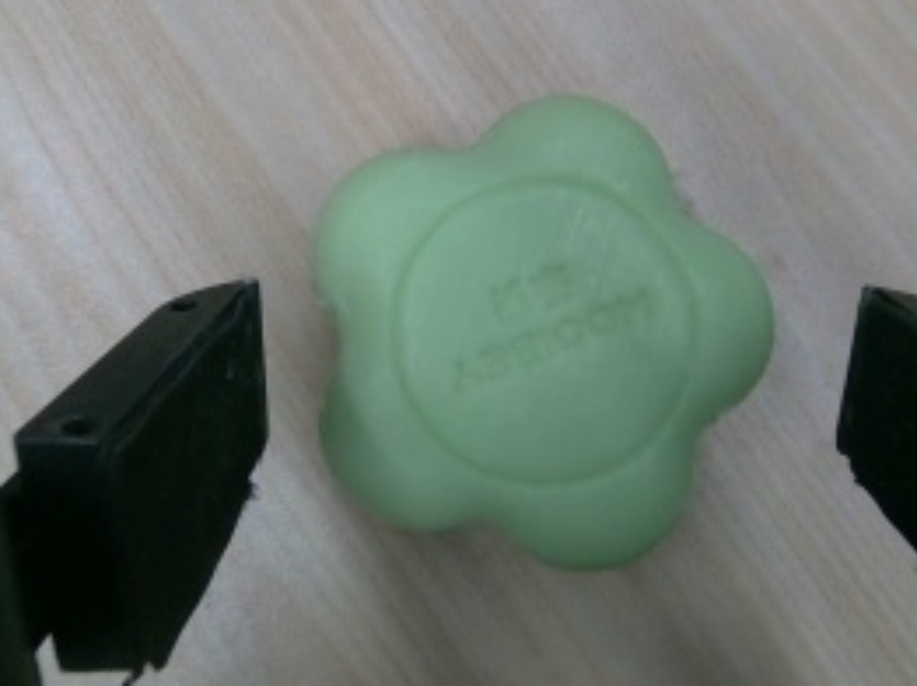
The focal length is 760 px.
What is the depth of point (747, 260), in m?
0.10
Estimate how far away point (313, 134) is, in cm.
13.1
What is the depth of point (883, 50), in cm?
13.9
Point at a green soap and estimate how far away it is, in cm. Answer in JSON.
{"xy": [554, 316], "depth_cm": 9.6}
